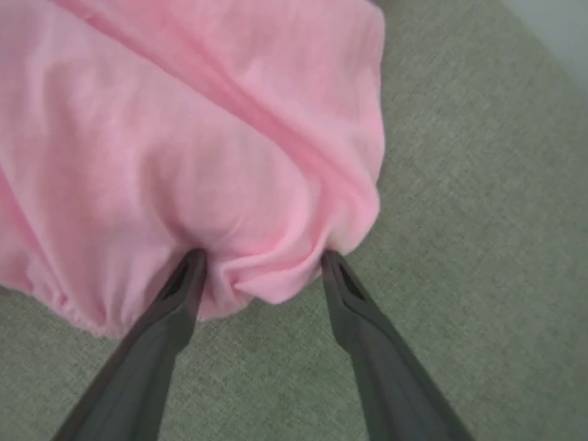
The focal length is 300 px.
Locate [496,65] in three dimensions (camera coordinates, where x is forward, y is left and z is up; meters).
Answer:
(0.174, -0.113, 0.086)

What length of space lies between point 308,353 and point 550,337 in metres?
0.140

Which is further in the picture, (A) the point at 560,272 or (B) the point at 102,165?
(A) the point at 560,272

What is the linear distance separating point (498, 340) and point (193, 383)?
0.156 metres

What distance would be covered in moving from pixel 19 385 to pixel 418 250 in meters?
0.192

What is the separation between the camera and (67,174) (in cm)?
9.6

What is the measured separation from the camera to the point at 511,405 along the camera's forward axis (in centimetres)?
16.6

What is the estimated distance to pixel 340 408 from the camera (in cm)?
14.4

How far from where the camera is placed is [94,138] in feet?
0.314

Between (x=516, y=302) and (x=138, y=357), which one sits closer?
(x=138, y=357)

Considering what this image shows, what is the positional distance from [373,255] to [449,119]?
0.087 metres

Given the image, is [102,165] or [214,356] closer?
[102,165]

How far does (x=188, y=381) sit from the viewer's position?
0.422 ft

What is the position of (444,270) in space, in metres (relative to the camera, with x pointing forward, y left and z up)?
(0.162, -0.077, -0.026)

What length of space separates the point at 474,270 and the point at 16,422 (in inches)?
8.92

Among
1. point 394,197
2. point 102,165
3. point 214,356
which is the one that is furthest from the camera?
point 394,197

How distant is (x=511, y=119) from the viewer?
0.176m

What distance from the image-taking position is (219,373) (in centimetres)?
13.1

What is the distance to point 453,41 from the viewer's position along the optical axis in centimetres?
17.3

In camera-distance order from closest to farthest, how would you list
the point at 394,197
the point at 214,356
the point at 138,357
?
the point at 138,357
the point at 214,356
the point at 394,197

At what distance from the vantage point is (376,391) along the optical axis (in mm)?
66

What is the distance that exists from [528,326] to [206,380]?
172 mm

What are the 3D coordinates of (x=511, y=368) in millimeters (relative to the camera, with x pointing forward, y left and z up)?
(168, -115, -79)
